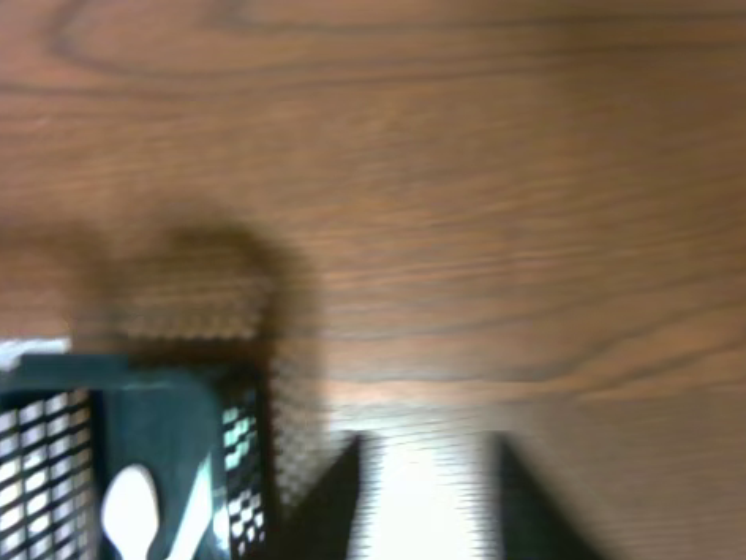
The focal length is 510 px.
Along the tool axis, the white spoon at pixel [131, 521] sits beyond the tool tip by 0.154 meters.
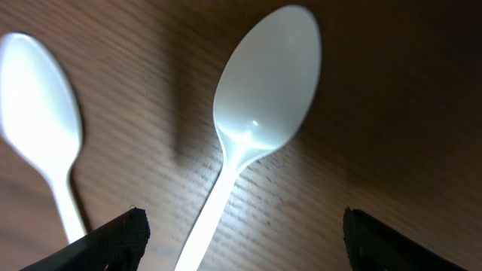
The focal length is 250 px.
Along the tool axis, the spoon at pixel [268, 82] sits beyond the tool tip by 0.027 meters.
